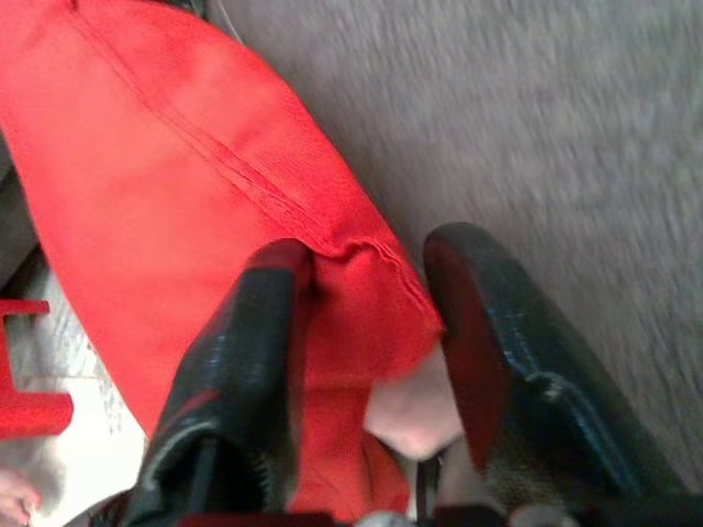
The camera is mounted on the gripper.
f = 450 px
From where the camera stands, is the surface at (175, 66) or the surface at (71, 338) closer?
[a] the surface at (71, 338)
[b] the surface at (175, 66)
[b]
How far is the surface at (263, 105) located from the surface at (175, 66)?
[a] 3.3 cm
[b] 6.9 cm
[a]
What's the depth to the surface at (470, 202)?
[a] 11.1 cm
[b] 23.6 cm
[a]
So is the surface at (614, 237) further from the camera than 20 cm, would you say?
[a] No
[b] Yes
[a]
Measure the straight-line distance from the surface at (212, 265) to the surface at (300, 146).
[a] 3.8 cm
[b] 7.0 cm
[a]
Give me the range from the camera to the surface at (263, 105).
[a] 24.6 cm
[b] 11.4 cm
[b]
